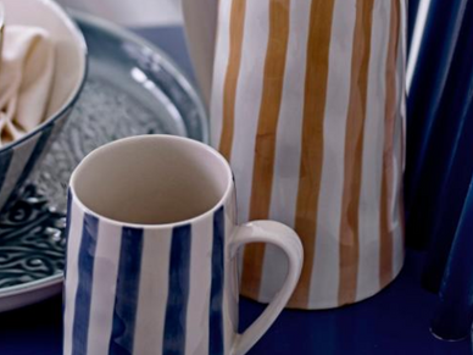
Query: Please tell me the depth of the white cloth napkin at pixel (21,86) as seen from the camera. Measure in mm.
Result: 898 mm
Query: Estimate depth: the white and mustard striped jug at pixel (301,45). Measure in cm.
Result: 79 cm
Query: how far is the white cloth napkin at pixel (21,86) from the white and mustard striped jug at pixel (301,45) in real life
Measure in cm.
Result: 17 cm
